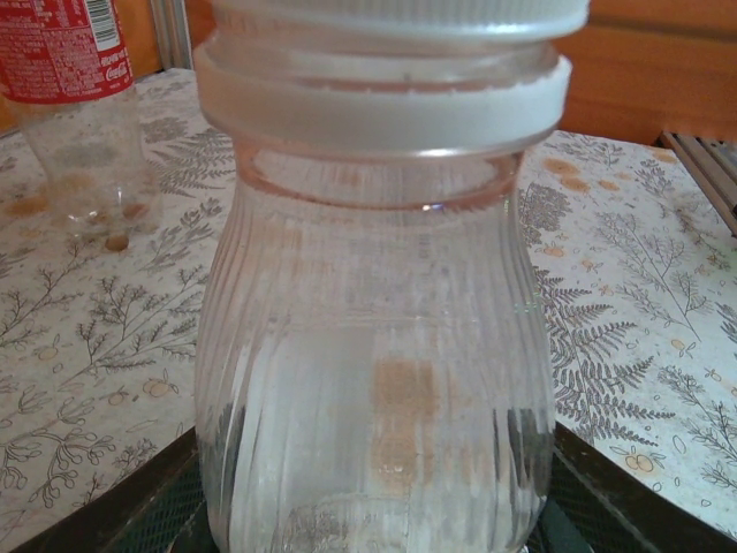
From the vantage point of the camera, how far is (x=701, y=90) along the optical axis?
22.63 inches

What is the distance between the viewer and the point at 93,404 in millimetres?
222

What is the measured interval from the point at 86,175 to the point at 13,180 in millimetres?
152

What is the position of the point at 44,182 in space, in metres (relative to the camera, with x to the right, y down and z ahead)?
(-0.280, -0.080, 0.383)

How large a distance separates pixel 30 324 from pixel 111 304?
4.3 cm

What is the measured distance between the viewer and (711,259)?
37.4cm

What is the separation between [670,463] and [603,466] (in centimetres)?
20.9

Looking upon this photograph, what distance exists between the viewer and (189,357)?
25.0 centimetres

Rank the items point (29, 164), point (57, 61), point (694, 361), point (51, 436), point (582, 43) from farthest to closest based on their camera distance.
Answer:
1. point (582, 43)
2. point (29, 164)
3. point (694, 361)
4. point (57, 61)
5. point (51, 436)

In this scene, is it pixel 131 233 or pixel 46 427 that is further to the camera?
pixel 131 233

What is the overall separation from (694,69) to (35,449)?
0.751 metres

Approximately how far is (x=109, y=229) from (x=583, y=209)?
0.408 metres

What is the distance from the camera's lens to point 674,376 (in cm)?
26.8

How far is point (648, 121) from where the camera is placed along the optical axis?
609mm

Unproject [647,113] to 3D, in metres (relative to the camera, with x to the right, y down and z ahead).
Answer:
(0.378, -0.220, 0.603)

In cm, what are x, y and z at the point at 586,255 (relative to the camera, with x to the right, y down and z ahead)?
(17.7, -1.7, 36.3)

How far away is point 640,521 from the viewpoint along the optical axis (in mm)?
52

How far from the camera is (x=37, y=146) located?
10.57 inches

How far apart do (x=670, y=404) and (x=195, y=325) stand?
0.278 metres

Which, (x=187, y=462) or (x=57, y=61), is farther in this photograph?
(x=57, y=61)

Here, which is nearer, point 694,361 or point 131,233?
point 694,361

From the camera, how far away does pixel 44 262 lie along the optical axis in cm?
30.3

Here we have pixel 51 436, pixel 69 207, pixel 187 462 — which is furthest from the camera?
pixel 69 207
